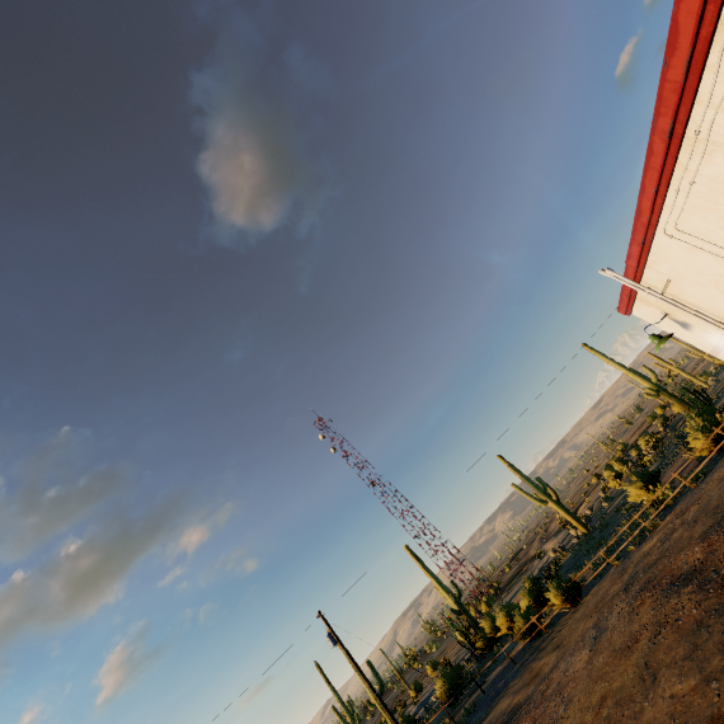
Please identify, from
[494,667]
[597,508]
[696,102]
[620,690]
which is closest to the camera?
[696,102]

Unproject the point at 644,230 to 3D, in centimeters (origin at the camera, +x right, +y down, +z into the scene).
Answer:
(380, -177, 553)

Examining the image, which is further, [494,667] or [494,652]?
[494,652]

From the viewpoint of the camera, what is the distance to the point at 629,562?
18.1 metres

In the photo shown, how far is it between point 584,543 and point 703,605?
28.5 m

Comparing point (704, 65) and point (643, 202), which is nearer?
point (704, 65)

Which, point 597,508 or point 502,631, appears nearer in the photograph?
point 502,631

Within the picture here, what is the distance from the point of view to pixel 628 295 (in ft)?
26.4

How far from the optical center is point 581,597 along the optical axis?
20946 millimetres

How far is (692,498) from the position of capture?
666 inches

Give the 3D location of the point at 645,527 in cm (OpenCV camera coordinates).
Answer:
(1421, 825, 2080)

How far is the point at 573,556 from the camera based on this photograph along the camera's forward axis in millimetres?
31552

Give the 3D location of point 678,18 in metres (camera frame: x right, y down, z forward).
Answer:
(2.17, -2.35, 2.80)

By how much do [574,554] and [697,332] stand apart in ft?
100

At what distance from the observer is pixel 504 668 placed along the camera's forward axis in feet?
75.2

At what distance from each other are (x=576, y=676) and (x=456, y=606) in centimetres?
2220

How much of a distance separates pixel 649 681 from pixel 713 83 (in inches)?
443

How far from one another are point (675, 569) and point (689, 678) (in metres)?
5.44

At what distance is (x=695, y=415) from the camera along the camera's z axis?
78.7 ft

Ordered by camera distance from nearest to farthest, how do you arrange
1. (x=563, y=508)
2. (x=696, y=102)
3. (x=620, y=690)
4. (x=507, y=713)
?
(x=696, y=102), (x=620, y=690), (x=507, y=713), (x=563, y=508)

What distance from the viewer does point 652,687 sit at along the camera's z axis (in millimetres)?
8692

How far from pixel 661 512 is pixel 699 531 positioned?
28.4ft

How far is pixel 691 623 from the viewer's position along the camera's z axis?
30.5 feet
